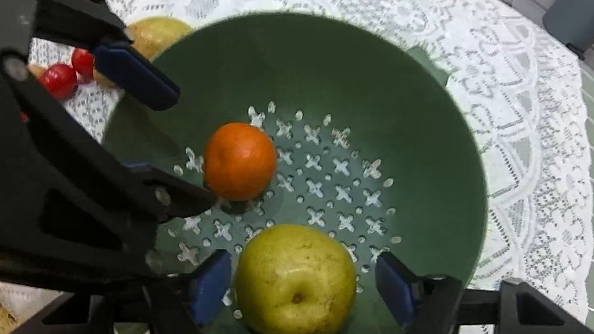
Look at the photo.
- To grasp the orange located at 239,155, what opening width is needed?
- A grasp on the orange located at 239,155 requires a jaw opening of about 43 millimeters.
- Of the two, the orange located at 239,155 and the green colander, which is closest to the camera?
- Comparing how far the orange located at 239,155 and the green colander are from the camera, the nearer is the orange.
